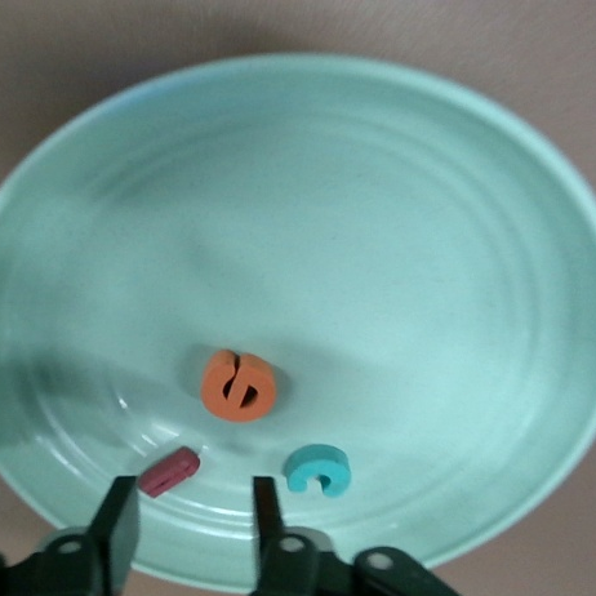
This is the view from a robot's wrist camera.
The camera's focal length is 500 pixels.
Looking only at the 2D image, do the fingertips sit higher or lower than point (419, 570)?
Higher.

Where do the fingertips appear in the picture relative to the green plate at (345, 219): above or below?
Below.

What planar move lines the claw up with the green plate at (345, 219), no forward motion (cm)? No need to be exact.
Right by 5 centimeters / up by 9 centimeters.

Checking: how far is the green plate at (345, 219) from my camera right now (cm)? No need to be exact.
14 centimeters.

